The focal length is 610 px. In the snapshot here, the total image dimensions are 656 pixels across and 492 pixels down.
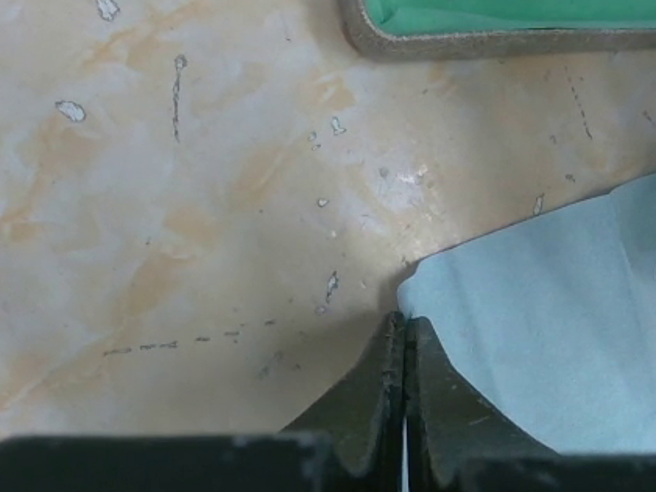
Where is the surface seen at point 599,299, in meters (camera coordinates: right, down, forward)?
(0.076, 0.015, 0.164)

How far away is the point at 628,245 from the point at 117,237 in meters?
0.134

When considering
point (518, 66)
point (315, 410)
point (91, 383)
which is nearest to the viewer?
point (315, 410)

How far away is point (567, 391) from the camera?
0.529 feet

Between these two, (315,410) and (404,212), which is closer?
(315,410)

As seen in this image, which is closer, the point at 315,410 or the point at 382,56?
the point at 315,410

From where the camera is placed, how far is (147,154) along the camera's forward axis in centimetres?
14.1

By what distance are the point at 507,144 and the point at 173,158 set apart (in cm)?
8.4

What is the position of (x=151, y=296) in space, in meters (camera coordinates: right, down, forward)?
(-0.039, 0.011, 0.141)

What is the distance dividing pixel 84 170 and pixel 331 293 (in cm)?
6.1

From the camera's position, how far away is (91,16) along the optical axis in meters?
0.138

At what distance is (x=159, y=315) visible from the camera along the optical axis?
14.1cm

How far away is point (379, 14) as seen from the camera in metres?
0.143

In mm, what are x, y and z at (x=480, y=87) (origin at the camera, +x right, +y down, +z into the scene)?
(40, -42, 157)

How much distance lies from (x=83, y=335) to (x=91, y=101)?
50 millimetres

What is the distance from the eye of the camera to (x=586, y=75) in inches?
6.44

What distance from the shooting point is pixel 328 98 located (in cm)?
14.9

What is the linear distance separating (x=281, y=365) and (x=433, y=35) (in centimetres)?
8.5

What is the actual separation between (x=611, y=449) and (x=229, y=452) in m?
0.021

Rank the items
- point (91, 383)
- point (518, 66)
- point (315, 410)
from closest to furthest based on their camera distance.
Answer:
point (315, 410), point (91, 383), point (518, 66)

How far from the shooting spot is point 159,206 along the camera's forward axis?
0.463 feet

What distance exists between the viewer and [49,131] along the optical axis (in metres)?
0.137

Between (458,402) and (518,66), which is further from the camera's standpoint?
(518,66)
